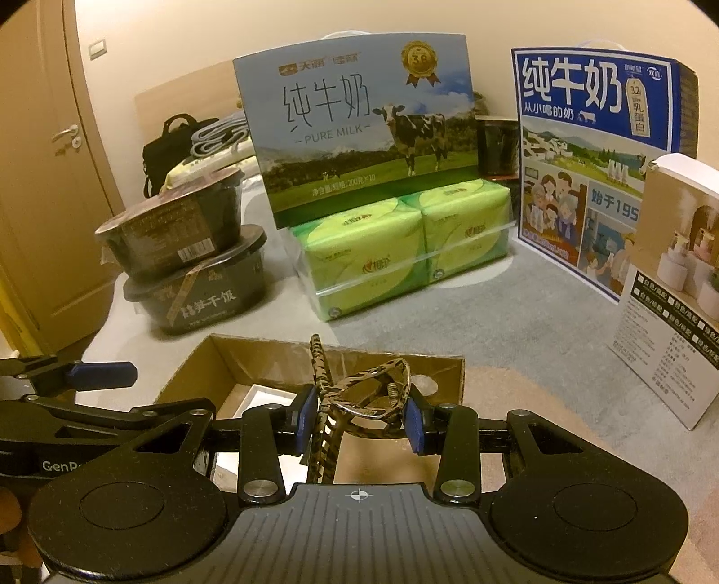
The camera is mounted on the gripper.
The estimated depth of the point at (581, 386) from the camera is 23.5 centimetres.
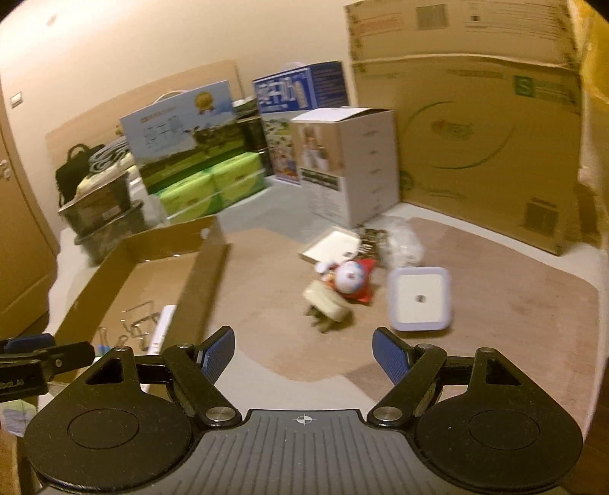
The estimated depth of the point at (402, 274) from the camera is 27.6 centimetres.
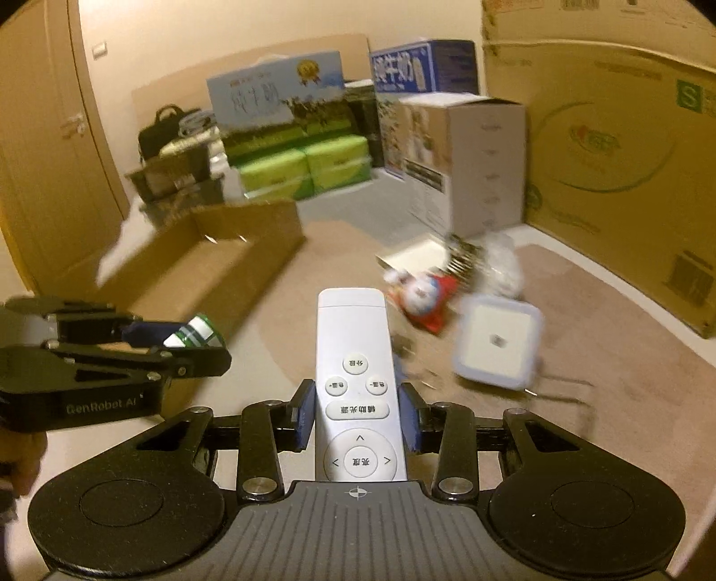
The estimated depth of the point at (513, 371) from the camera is 22.3 centimetres.
